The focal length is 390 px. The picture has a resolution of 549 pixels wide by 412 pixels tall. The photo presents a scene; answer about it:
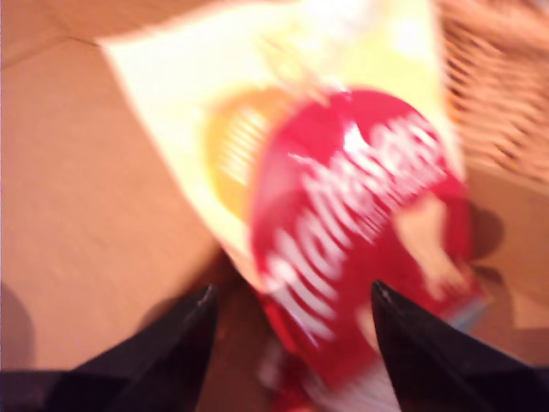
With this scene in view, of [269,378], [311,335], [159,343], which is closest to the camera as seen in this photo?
[159,343]

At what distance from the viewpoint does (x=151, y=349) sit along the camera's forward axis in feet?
0.29

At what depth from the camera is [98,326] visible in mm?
111

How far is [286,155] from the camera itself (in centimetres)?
12.2

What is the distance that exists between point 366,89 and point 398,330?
8.2 cm

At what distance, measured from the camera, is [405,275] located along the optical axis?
146mm

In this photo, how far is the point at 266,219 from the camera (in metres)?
0.12

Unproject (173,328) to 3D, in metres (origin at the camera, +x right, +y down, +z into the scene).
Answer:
(-0.027, 0.030, 0.100)

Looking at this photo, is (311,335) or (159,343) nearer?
(159,343)

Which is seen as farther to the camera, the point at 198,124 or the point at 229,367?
the point at 229,367

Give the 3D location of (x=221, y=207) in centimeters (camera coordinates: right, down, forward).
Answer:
(-1.7, -0.1, 11.1)

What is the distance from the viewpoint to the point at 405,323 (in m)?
0.10

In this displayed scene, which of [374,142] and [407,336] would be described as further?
[374,142]

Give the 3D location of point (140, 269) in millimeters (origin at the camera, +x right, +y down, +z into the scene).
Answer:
(-44, 19, 123)

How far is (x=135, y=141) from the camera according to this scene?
0.16 metres

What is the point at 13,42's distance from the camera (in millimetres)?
222

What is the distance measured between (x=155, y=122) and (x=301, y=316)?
72 millimetres

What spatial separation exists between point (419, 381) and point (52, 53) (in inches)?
9.20

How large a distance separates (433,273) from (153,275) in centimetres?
10.6

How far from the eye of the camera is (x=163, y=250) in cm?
12.8

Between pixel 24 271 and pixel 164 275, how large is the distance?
0.143ft

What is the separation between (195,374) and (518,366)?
0.260ft

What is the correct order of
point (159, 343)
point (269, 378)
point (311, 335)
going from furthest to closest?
point (269, 378), point (311, 335), point (159, 343)
